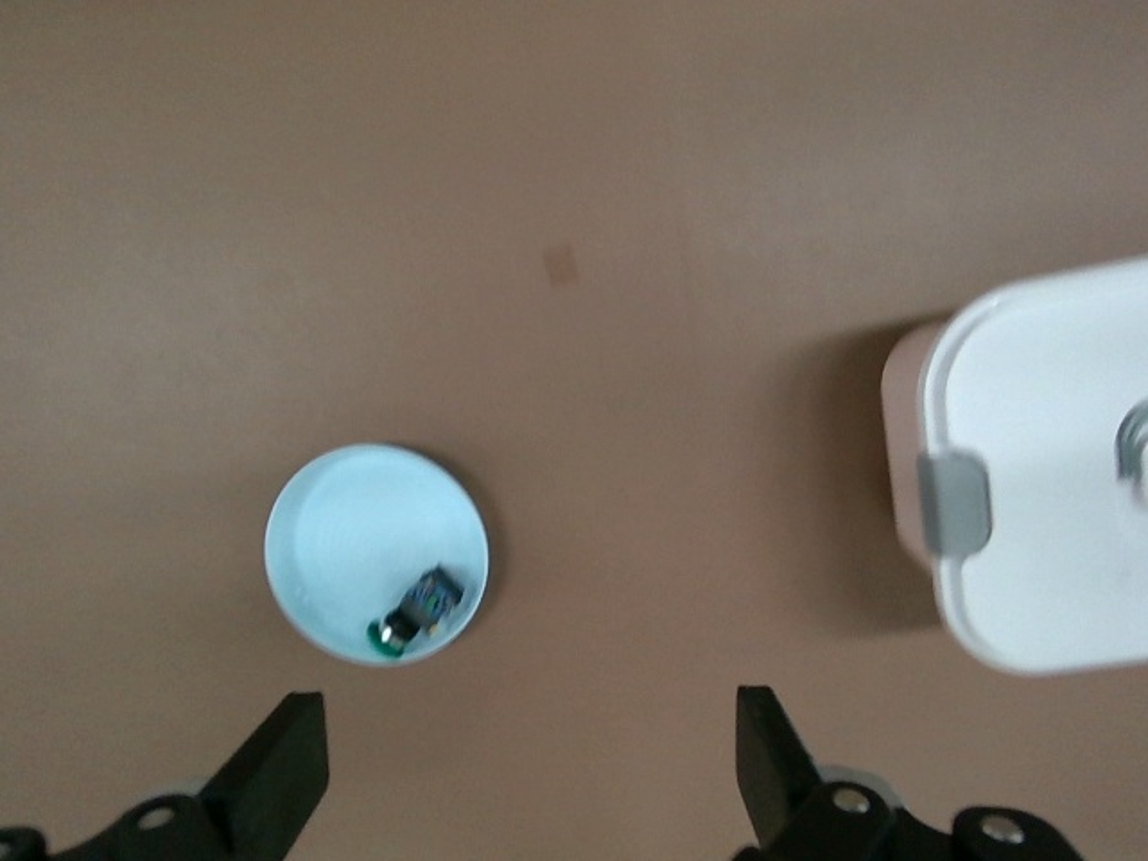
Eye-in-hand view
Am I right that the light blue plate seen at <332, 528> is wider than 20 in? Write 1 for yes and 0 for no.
0
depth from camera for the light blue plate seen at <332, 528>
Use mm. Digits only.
583
